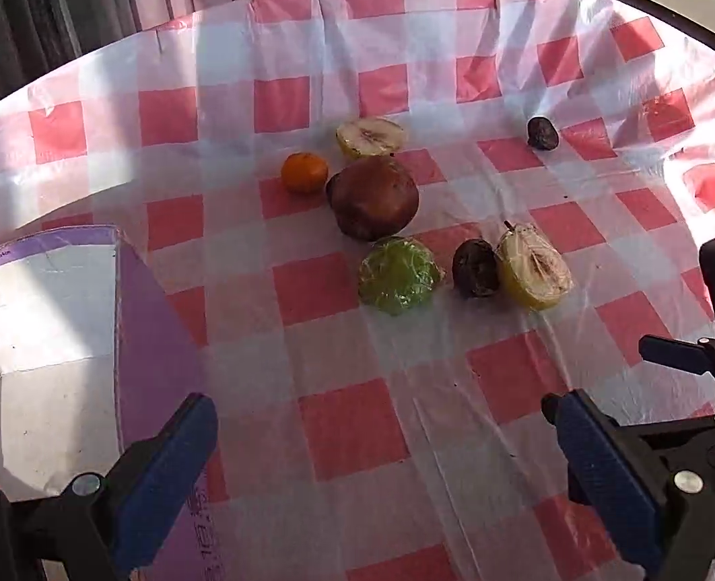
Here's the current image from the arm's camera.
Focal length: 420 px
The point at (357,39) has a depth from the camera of 0.35m.
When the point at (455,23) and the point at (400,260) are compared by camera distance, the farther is the point at (455,23).
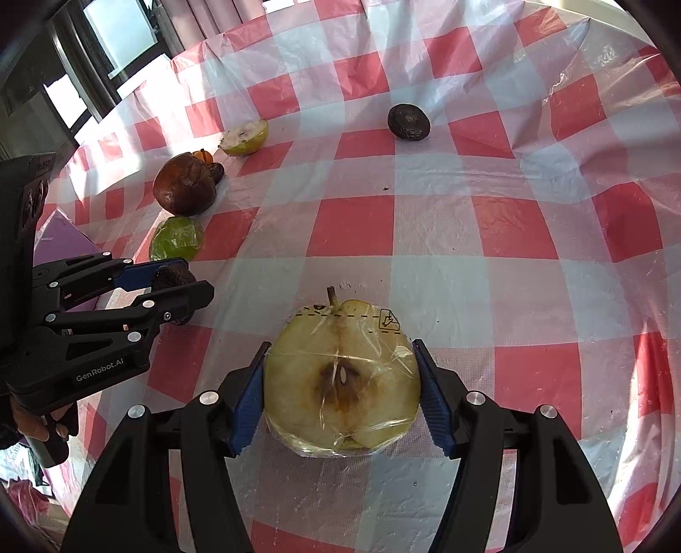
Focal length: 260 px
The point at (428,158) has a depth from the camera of 0.20m.
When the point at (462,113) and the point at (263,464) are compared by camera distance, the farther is the point at (462,113).
